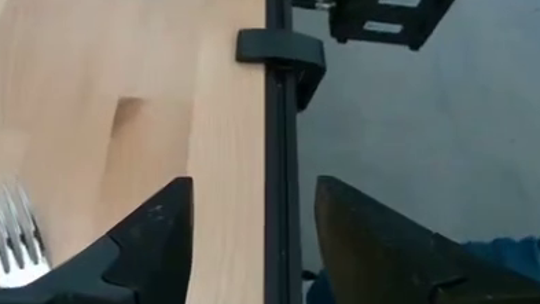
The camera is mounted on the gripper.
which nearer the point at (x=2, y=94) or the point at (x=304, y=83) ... the point at (x=2, y=94)
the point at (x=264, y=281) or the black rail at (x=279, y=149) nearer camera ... the point at (x=264, y=281)
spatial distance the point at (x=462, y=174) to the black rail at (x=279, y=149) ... 1.13 m
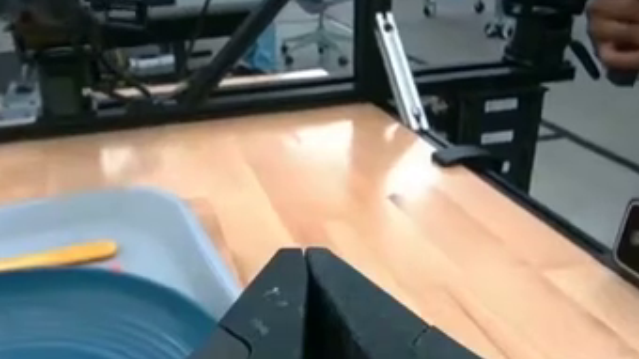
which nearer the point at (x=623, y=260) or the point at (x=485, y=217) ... the point at (x=623, y=260)
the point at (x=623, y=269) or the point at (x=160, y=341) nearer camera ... the point at (x=160, y=341)
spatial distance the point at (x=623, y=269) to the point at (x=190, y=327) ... 0.27 m
